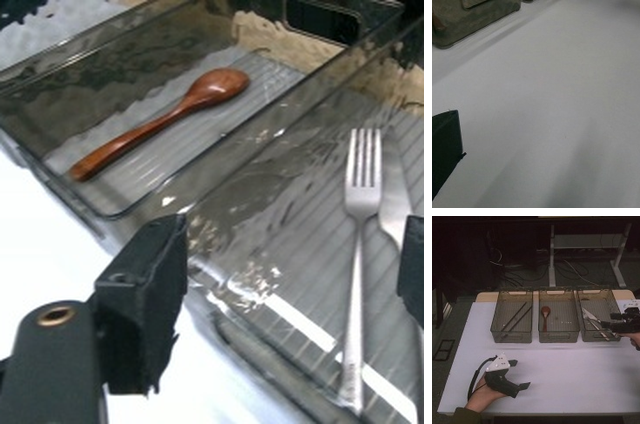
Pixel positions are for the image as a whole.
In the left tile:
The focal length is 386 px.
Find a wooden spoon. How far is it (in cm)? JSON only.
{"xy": [166, 119], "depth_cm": 32.6}
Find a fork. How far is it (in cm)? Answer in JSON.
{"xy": [359, 265], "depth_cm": 22.5}
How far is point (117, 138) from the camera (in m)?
0.308
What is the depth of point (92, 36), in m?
0.299
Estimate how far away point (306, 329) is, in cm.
20.8
